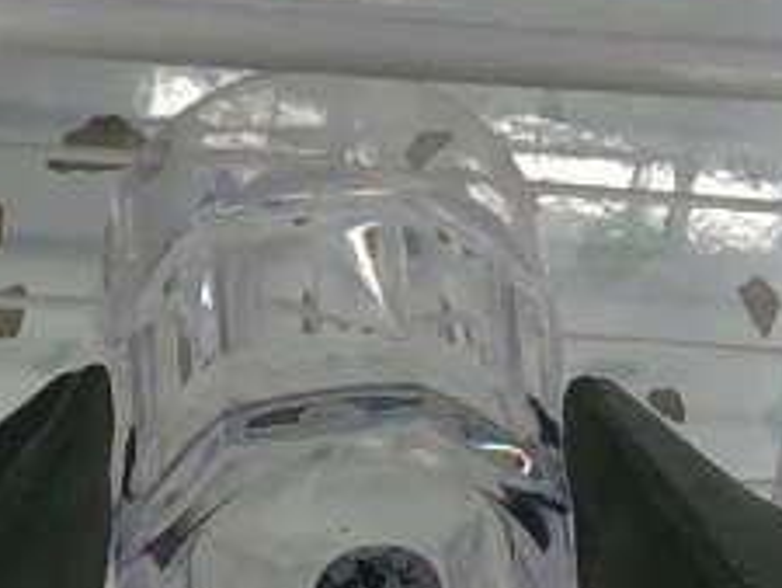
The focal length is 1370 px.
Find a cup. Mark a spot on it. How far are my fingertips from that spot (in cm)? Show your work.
Where the fingertips would meet: at (341, 412), depth ≈ 14.9 cm
Cup: at (331, 328), depth ≈ 13.9 cm
Ahead = object depth − fingertip depth = 13.9 − 14.9 = -1.0 cm
Right of the fingertips ≈ -0.1 cm
Down from the fingertips ≈ -1.0 cm
Total distance = √(ahead² + right² + down²) = √((-1.0)² + (-0.1)² + (-1.0)²) = 1.4 cm
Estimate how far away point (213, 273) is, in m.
0.146
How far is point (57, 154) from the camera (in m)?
0.260
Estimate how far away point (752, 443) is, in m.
0.289
